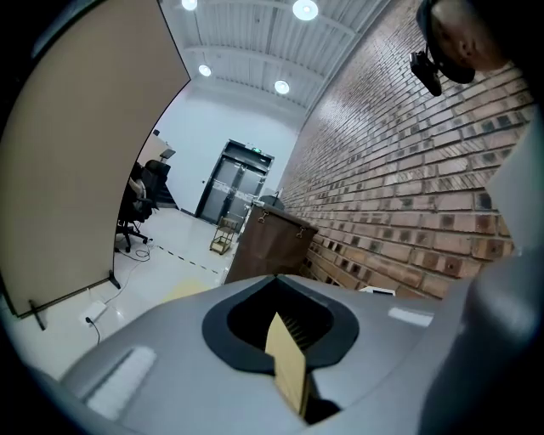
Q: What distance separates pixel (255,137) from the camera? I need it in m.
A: Depth: 4.320 m.
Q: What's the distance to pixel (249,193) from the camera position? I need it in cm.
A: I'd estimate 437.8 cm.
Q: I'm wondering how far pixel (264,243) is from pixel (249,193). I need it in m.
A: Estimated: 3.896 m.
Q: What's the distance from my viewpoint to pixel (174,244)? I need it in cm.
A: It's roughly 181.6 cm from the lens.
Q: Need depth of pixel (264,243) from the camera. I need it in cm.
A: 67.4 cm.
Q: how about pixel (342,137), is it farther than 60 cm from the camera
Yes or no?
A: Yes
